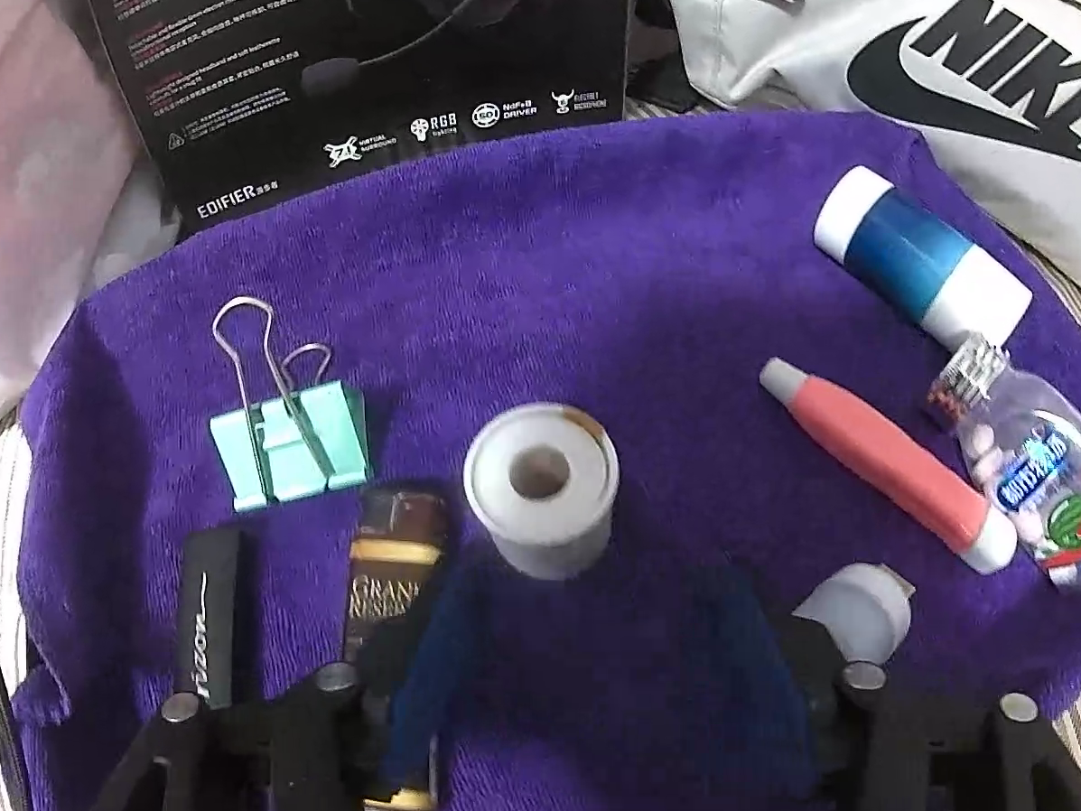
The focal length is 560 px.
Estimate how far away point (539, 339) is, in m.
0.16
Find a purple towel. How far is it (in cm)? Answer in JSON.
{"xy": [609, 234], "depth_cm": 18.0}
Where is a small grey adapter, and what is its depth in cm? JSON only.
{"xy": [857, 609], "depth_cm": 10.2}
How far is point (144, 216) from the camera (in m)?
0.17
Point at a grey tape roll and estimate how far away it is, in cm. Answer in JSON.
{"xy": [543, 489], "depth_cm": 10.9}
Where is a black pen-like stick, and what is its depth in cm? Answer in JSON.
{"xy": [213, 618], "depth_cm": 10.4}
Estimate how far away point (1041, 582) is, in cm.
12.0
